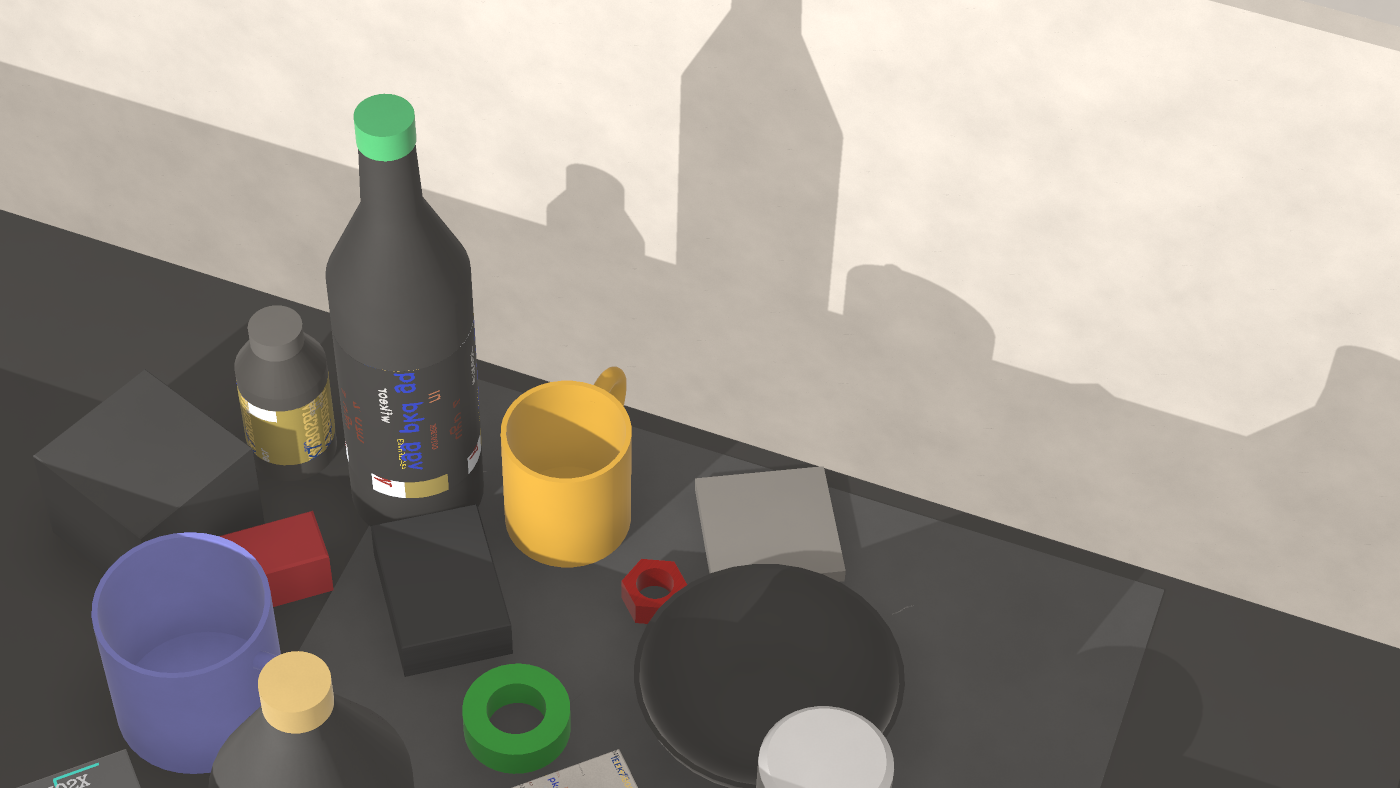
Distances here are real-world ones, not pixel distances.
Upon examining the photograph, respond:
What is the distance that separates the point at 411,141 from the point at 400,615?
0.921ft

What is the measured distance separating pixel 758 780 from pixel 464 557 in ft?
0.85

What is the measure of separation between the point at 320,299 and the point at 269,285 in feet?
0.14

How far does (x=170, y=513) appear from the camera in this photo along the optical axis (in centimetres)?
148.3

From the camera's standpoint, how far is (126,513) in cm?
148.2

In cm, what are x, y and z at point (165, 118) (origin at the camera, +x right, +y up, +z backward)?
(-39.1, 20.1, -201.4)

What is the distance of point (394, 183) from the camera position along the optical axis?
1371 millimetres

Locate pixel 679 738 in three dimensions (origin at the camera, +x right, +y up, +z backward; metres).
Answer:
(-0.011, -0.184, -1.468)

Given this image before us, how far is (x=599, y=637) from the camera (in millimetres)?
1524

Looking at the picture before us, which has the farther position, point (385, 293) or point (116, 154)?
point (116, 154)

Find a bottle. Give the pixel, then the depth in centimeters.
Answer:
[285, 396], 153.1 centimeters

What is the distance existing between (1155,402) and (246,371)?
64.0 cm

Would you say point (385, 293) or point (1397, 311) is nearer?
point (385, 293)

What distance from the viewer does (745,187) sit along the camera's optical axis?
1.84m

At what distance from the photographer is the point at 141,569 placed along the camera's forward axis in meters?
1.45

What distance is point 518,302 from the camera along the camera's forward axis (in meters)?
2.02

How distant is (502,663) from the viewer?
59.50 inches

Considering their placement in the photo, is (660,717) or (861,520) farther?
(861,520)
